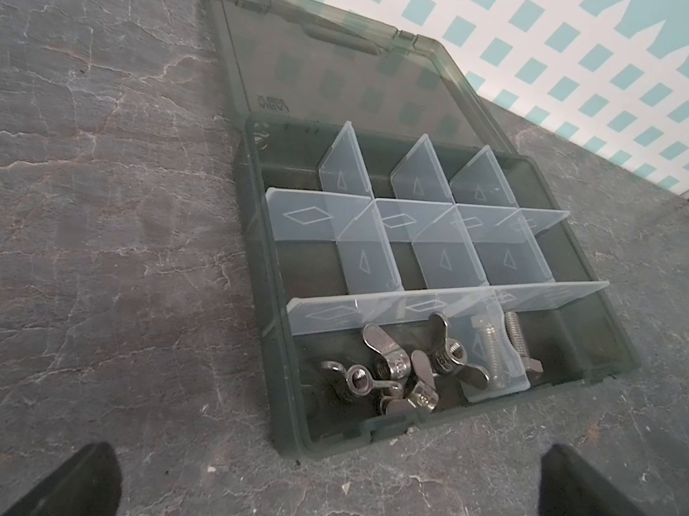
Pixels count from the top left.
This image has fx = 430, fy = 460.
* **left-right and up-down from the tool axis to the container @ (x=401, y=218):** right 5.9 cm and down 4.2 cm
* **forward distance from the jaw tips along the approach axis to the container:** 21.2 cm
